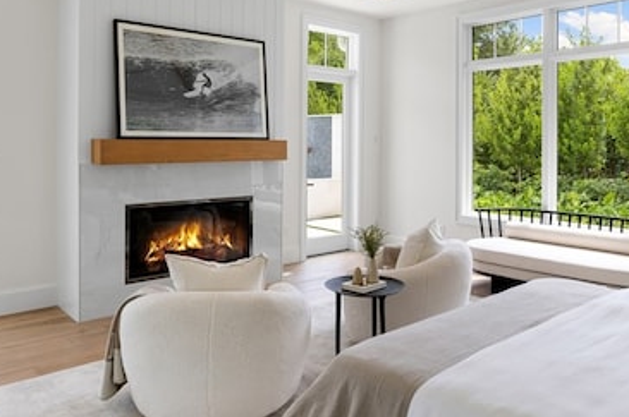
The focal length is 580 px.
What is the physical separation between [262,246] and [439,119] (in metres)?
2.60

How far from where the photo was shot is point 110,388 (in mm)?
2975

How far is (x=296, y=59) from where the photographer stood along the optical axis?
20.2ft

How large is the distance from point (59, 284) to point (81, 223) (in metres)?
0.73

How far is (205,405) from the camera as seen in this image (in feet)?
8.94

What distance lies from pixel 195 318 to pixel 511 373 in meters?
1.37

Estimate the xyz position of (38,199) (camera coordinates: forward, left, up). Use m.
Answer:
(4.73, 2.21, 0.08)

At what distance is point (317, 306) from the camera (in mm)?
4761

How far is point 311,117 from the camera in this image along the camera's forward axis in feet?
21.5

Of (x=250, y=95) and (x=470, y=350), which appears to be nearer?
(x=470, y=350)

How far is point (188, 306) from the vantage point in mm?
2617

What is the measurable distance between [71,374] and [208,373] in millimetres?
1228

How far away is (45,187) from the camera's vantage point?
4.76 m

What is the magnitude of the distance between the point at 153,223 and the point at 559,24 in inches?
168

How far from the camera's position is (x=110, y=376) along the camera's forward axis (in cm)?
296

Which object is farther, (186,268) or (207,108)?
(207,108)

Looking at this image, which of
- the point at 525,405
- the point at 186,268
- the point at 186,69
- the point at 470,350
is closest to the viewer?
the point at 525,405

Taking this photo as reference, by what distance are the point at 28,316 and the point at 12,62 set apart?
1967mm

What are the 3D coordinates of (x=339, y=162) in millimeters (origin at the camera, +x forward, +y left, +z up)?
(7010, -308, 578)

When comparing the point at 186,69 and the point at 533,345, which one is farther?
the point at 186,69

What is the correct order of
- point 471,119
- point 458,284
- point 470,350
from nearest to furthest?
point 470,350, point 458,284, point 471,119

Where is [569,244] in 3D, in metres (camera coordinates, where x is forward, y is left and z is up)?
(5.04, -2.23, -0.31)

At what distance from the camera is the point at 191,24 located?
15.8ft
